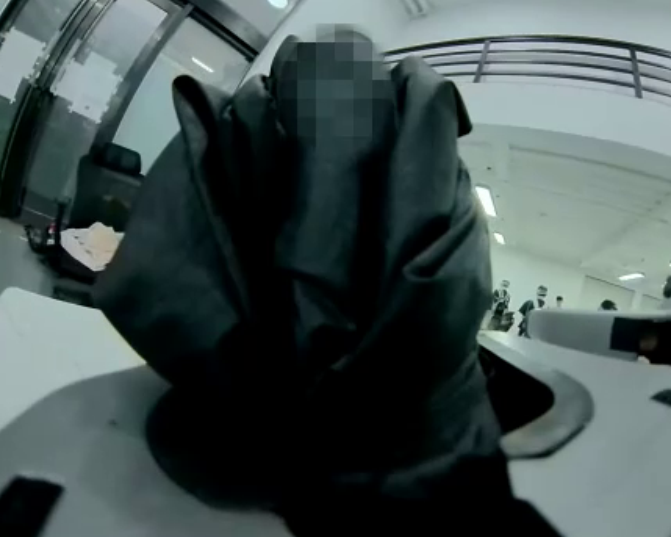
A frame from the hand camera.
Assess if point (310, 8) is at a larger distance from the camera than point (488, 50). (Y/N)
Y

Compute the depth of point (390, 8) in camera coordinates. Tell me briefly.
Approximately 211 centimetres.

Which one's nearer, point (485, 88) or point (448, 52)? Tell me briefly.
The closer one is point (485, 88).

ok so point (491, 110) and point (526, 152), which one is further away from the camera in this shot
Tell me briefly.
It's point (526, 152).

